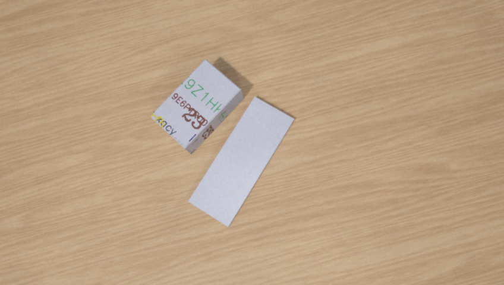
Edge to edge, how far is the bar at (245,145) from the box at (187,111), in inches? 0.3
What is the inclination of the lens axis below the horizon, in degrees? 77
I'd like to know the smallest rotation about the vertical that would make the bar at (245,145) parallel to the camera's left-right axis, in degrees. 58
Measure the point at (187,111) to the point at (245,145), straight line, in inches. 1.9
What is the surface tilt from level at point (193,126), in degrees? 0
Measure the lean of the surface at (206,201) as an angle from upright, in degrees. 90
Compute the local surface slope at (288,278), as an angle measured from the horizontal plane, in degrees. 0
